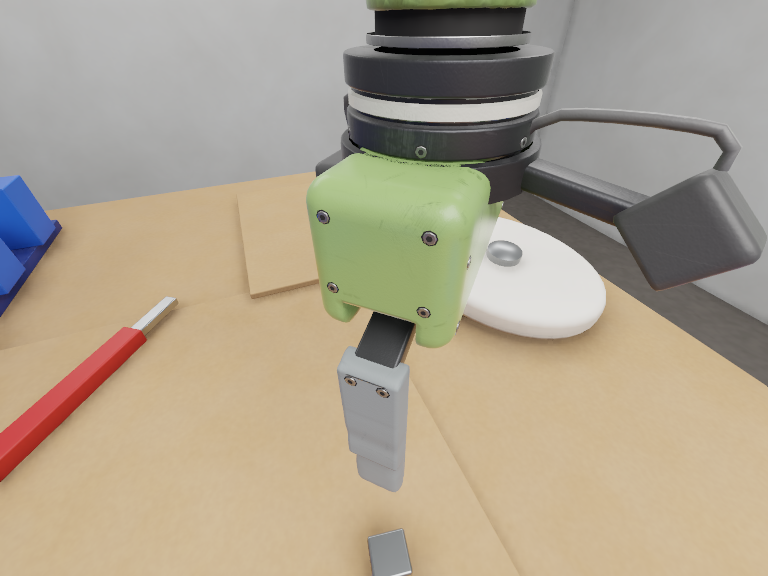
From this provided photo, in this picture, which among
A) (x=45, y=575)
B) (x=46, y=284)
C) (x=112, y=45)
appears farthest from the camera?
(x=112, y=45)

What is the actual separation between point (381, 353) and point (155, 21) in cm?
192.0

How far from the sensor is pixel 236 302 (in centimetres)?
44.1

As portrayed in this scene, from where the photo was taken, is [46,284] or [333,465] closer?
[333,465]

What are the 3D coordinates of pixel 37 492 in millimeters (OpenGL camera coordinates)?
(-270, -159, -267)

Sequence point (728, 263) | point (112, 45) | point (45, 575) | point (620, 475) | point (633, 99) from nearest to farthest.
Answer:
1. point (728, 263)
2. point (45, 575)
3. point (620, 475)
4. point (112, 45)
5. point (633, 99)

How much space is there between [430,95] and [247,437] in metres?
0.308

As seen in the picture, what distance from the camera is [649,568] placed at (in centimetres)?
23.3

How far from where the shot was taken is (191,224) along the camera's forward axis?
624 mm

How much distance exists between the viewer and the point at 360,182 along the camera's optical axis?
0.089m

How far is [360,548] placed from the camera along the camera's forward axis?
23.7 cm

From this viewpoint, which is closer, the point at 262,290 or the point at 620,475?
the point at 620,475

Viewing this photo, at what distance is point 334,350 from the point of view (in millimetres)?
377

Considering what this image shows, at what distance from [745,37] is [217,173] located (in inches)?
93.96

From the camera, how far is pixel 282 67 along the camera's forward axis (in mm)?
1636

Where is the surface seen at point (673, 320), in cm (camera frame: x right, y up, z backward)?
(130.5, -14.6, -154.5)

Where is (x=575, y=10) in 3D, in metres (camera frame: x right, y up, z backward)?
(1.102, 1.597, -1.974)

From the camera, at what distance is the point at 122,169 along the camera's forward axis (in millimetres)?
1636

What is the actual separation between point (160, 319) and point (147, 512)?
0.220 m

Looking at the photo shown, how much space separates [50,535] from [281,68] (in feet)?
6.137

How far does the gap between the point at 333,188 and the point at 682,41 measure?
2.281m

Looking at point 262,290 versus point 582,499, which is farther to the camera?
point 262,290

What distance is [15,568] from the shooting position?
9.08 inches
